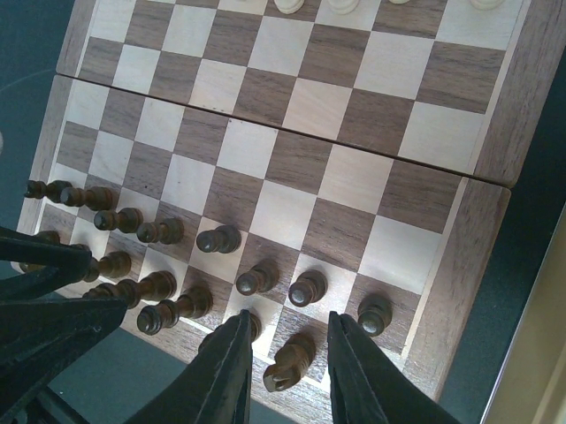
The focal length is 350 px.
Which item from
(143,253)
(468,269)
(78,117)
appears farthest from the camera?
(78,117)

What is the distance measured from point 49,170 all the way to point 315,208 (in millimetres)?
191

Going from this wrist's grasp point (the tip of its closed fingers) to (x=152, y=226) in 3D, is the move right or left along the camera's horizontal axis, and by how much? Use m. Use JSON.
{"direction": "left", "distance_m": 0.069}

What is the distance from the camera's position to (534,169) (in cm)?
16.7

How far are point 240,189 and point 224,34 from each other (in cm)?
9.1

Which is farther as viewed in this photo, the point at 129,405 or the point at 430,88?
the point at 129,405

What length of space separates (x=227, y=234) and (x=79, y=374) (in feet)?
0.585

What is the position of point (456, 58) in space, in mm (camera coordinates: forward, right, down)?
(158, 82, -71)

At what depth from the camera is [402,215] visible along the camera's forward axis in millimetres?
163

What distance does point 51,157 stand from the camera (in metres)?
0.238

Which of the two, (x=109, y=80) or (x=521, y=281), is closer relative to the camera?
(x=521, y=281)

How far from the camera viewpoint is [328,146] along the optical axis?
0.175 meters

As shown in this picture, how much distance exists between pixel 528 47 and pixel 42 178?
294mm

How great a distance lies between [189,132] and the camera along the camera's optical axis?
0.663 feet

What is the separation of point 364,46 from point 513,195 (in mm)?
105

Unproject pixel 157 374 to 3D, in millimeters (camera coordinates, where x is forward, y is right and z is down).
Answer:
(233, -82, 109)

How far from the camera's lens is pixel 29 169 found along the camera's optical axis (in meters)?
0.278

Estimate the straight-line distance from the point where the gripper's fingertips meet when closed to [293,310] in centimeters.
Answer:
8.6

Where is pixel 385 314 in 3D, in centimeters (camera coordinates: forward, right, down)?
(15.4, 4.7, 4.5)

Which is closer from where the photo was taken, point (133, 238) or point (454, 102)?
point (454, 102)

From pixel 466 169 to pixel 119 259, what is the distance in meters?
0.196

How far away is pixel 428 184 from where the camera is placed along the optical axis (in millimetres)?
160

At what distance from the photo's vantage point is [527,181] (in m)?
0.168

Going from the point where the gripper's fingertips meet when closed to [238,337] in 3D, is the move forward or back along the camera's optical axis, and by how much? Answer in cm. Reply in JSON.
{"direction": "back", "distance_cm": 1.9}

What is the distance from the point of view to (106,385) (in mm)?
246

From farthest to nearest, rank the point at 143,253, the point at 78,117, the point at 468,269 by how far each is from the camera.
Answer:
1. the point at 78,117
2. the point at 143,253
3. the point at 468,269

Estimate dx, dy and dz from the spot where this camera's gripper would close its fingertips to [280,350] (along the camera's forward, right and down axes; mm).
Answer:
(66, -2, 31)
